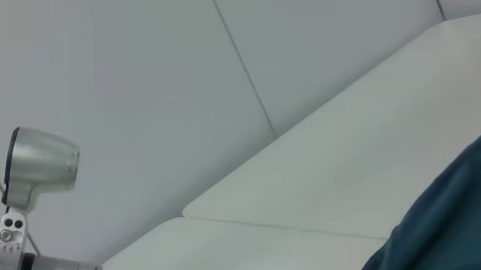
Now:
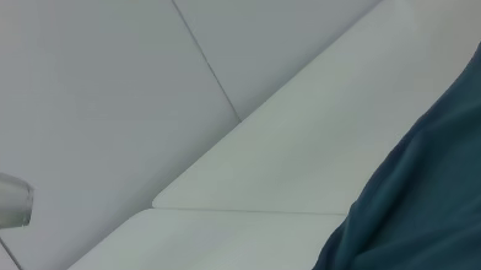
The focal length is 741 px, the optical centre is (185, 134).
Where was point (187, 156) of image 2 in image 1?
[220, 167]
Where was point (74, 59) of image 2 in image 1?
[116, 61]
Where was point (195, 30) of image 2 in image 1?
[239, 41]
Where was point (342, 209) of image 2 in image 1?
[382, 233]
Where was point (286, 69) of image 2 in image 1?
[327, 88]
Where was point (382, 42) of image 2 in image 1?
[428, 69]
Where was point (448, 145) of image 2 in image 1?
out of view
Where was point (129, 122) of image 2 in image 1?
[166, 128]
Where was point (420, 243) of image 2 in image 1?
out of view
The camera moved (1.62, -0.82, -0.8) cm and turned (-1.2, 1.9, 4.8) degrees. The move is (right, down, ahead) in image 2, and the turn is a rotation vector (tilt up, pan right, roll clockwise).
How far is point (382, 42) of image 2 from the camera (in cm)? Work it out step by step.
In image 1: (428, 69)
Lens distortion: small
Corrected for the turn = (428, 69) rotated by (1.2, -1.9, -4.8) degrees = (395, 35)
Shift in x = 395 - 382 = 13 px
Pixels from centre = 395 - 185 = 210 px
Depth = (focal length * move right - pixels from centre * move ahead) / shift = (741 * 1.62 - 210 * (-0.8)) / 13 = (1200.42 - (-168)) / 13 = 1368.42 / 13 = 105.3 cm
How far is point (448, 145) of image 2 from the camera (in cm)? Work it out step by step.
In image 1: out of view, so can't triangulate
Depth ≈ 68.2 cm
